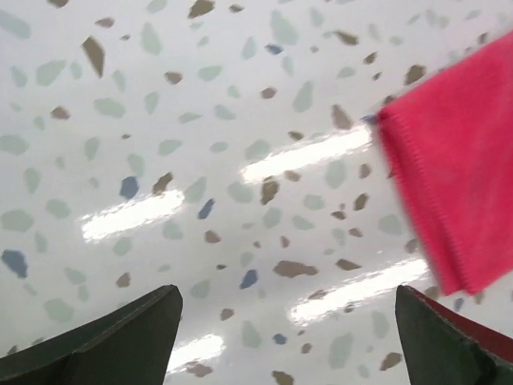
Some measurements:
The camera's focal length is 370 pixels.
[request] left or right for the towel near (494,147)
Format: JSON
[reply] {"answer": "right"}
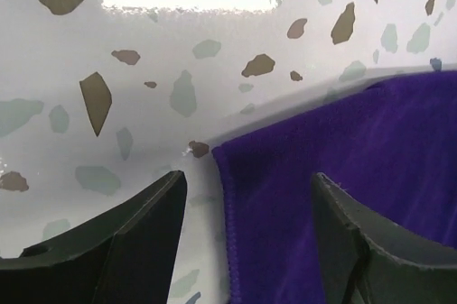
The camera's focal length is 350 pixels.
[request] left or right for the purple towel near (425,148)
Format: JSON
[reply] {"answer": "right"}
